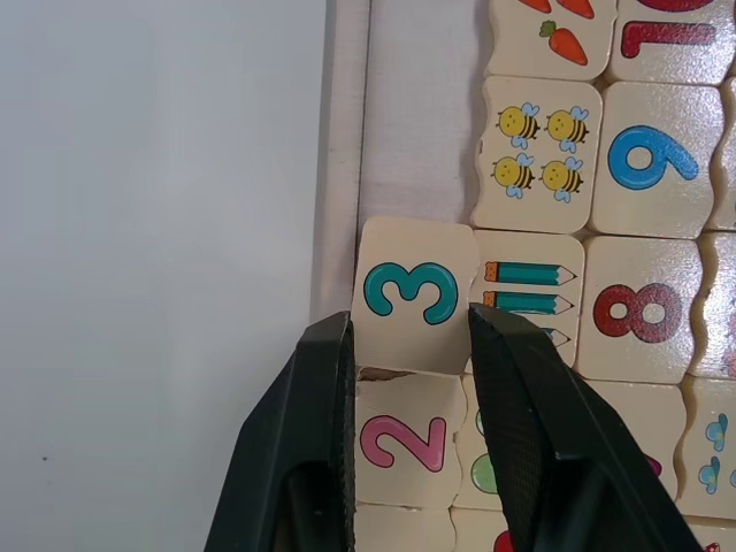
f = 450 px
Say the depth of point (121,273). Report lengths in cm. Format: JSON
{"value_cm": 11.7}

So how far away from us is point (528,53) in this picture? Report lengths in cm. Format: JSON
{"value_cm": 10.4}

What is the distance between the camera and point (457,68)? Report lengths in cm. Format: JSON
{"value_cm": 10.7}

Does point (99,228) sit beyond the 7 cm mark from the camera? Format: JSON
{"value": true}

